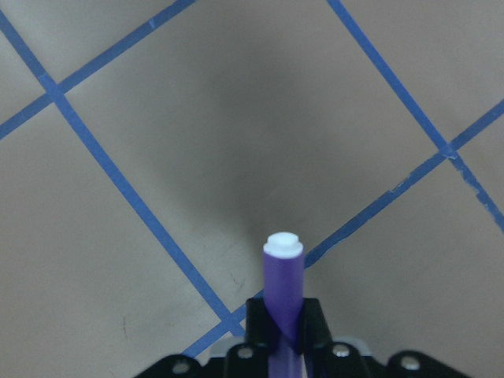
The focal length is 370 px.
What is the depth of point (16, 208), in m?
0.299
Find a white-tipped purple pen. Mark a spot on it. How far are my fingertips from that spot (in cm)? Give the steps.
Where the fingertips would meet: pixel (282, 321), depth ≈ 16.0 cm
White-tipped purple pen: pixel (284, 264), depth ≈ 13.9 cm
Ahead = object depth - fingertip depth = 13.9 - 16.0 = -2.1 cm
Right of the fingertips ≈ -0.1 cm
Down from the fingertips ≈ -2.9 cm
Straight-line distance = √(ahead² + right² + down²) = √((-2.1)² + (-0.1)² + (-2.9)²) = 3.6 cm
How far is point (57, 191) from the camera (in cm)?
30.1
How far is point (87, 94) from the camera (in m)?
0.306
